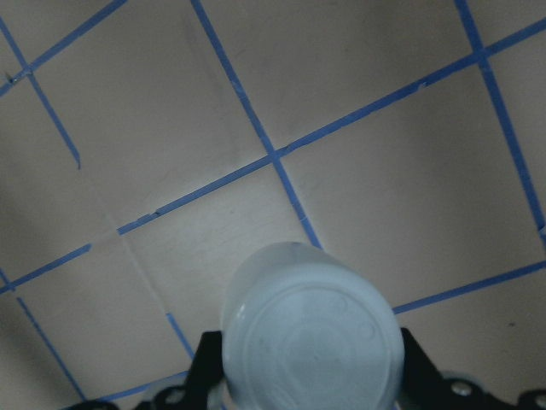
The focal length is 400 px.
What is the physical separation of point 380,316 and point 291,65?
0.360m

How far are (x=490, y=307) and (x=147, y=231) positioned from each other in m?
0.445

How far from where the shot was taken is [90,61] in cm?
48.7

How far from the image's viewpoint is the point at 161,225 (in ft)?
1.757

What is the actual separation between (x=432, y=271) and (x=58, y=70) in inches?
20.61

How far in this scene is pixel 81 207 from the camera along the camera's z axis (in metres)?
0.555

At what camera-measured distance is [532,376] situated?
0.483 m

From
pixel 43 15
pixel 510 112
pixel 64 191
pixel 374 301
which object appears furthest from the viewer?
pixel 64 191

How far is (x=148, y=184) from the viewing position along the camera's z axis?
52.0 centimetres

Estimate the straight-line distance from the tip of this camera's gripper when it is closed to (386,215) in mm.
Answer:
329

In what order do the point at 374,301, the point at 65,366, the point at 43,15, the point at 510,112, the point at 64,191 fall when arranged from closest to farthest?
the point at 374,301 → the point at 510,112 → the point at 43,15 → the point at 64,191 → the point at 65,366

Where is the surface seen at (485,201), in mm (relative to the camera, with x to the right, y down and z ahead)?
(231, -4, 434)

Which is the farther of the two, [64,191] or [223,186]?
[64,191]

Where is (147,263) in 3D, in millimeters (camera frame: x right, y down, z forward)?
(-180, 82, 559)

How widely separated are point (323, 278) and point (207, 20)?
0.397 metres

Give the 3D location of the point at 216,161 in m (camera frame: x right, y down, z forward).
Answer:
(-0.072, -0.053, 0.490)

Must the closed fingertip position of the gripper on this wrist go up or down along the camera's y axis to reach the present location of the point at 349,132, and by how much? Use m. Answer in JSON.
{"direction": "up", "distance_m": 0.138}

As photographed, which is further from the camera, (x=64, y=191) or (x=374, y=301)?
(x=64, y=191)

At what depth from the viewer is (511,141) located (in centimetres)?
41.1

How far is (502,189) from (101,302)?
0.561m

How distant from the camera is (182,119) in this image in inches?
19.01

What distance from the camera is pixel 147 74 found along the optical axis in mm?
475

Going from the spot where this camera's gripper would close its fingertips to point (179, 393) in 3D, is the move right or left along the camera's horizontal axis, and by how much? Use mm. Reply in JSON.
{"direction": "left", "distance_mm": 38}

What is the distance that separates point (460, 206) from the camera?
0.442 meters

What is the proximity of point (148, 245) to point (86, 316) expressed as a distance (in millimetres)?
178

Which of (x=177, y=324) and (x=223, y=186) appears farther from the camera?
(x=177, y=324)

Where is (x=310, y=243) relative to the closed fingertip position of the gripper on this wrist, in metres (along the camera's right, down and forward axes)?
(0.032, -0.010, 0.335)
